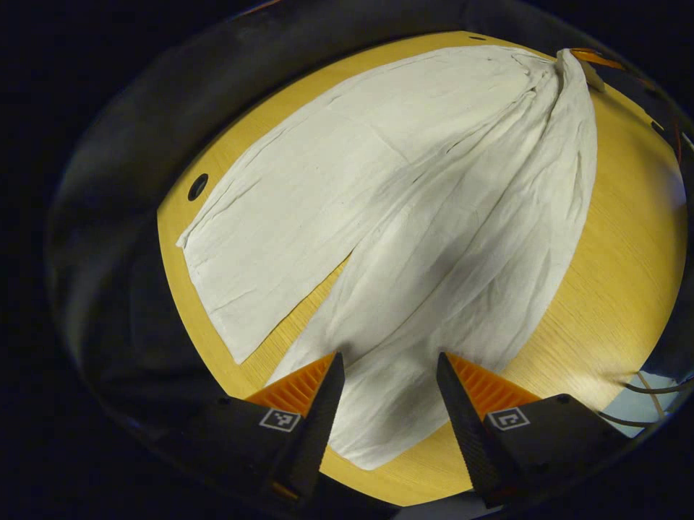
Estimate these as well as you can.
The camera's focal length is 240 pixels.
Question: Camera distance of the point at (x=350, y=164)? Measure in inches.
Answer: Depth: 7.9 in.

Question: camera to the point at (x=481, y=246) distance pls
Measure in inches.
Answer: I'd say 5.6 in.

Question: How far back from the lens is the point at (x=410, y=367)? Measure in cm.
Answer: That's 14.2 cm.

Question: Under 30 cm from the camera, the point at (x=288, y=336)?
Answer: Yep.

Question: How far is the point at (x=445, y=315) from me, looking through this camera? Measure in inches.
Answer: 5.6 in, roughly.

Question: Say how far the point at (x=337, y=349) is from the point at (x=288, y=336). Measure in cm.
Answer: About 5.2 cm apart.

